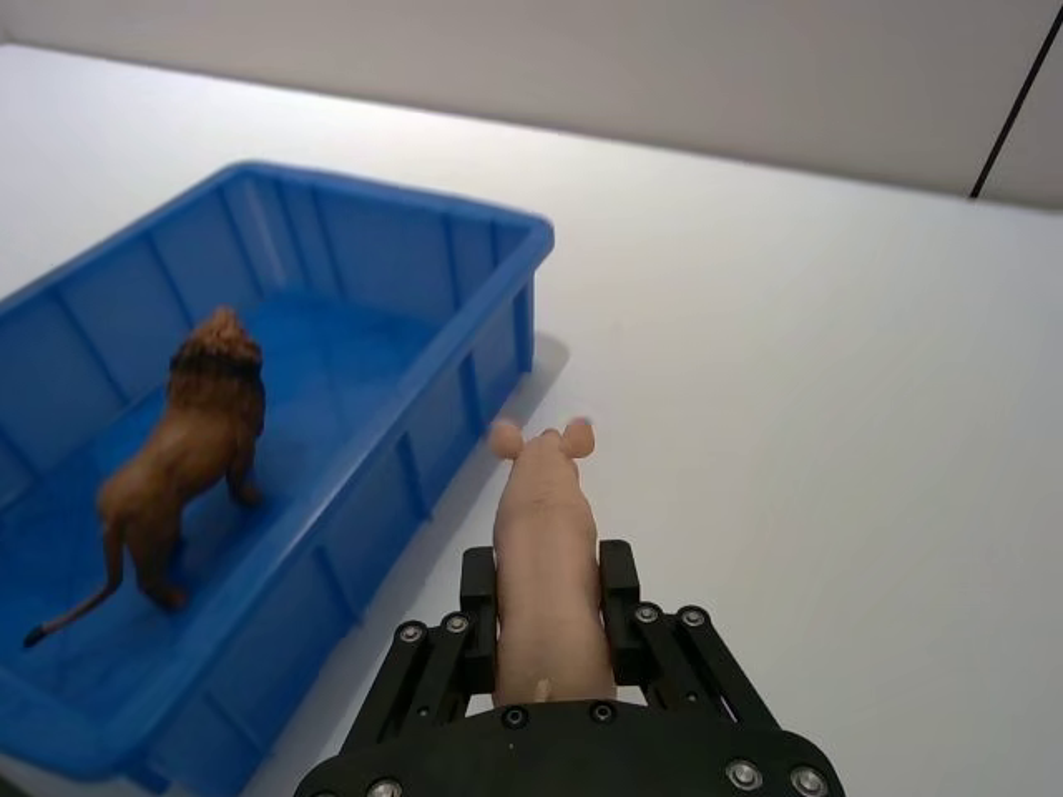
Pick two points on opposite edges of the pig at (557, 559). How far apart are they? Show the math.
Physical size ≈ 2.5 cm
Opposite edges: (495, 563), (596, 557)
Size in pixels = √((596 − 495)² + (563 − 557)²) = 101 px
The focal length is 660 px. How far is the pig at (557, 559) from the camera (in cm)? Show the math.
Distance from the camera = focal length × physical size / size in pixels = 660 × 2.5 / 101 = 16.3 cm
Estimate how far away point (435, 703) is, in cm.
12.3
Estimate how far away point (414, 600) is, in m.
0.234
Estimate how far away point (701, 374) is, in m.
0.315
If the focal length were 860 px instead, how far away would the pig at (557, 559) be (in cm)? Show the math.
Distance from the camera = focal length × physical size / size in pixels = 860 × 2.5 / 101 = 21.3 cm
